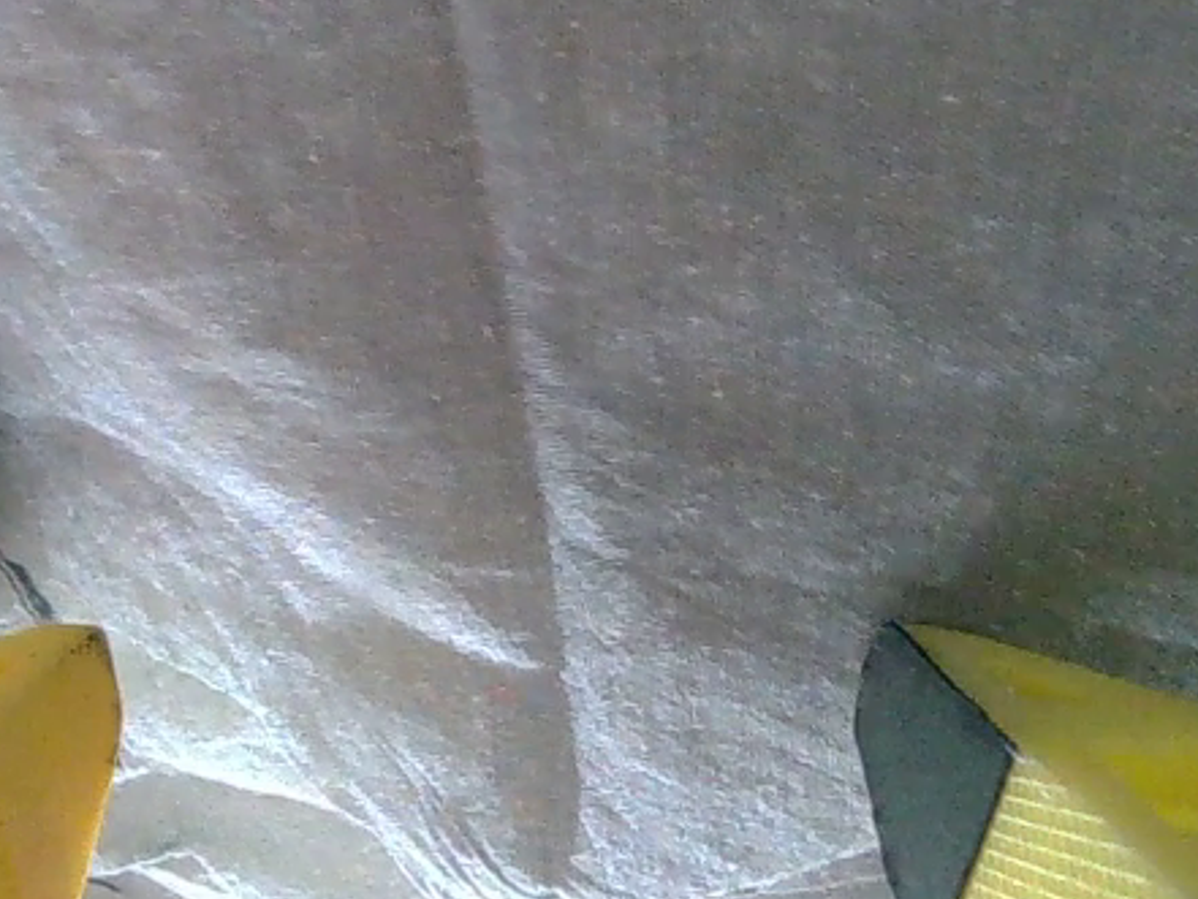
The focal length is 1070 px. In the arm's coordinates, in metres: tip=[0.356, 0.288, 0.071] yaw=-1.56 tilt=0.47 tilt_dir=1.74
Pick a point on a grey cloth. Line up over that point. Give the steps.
Grey cloth: pixel (487, 319)
Where the gripper would land: (613, 488)
Error right in the picture ≈ -0.014 m
Error up in the picture ≈ 0.018 m
Picture right, in the arm's axes = (cos(yaw), sin(yaw)) = (cos(-1.56), sin(-1.56)) = (0.011, -1.000)
Picture up, in the arm's axes = (-sin(yaw), cos(yaw)) = (1.000, 0.011)
Move = error right · picture right + error up · picture up = -0.014 · (0.011, -1.000) + 0.018 · (1.000, 0.011) = (0.018, 0.014) m
Target = tip + move = (0.356, 0.288) + (0.018, 0.014) = (0.374, 0.302) m
Length of the move = √(0.018² + 0.014²) = 0.023 m
Lined up before moving (within 0.02 m)? 0.023 ≥ 0.02, so no
